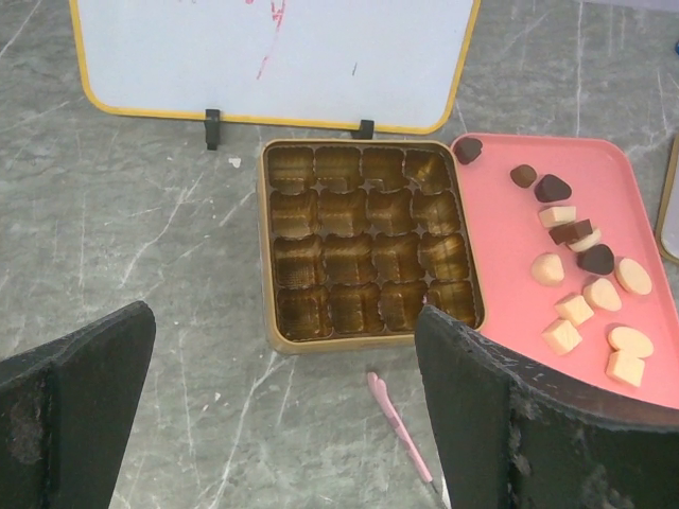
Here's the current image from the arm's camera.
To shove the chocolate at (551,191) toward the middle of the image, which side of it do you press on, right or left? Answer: right
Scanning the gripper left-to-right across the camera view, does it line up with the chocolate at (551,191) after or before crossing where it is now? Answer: after
